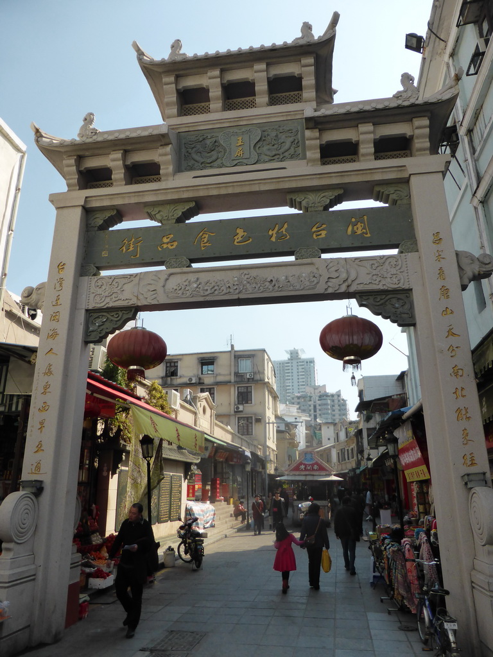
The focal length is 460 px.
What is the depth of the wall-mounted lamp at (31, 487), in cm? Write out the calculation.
Edges: (19, 488), (43, 488)
Actual size: about 31.4 cm
Apparent size = 43 - 19 = 24 px
Distance from the camera = focal length * actual size / apparent size = 460 * 31.4 / 24 = 601.8 cm
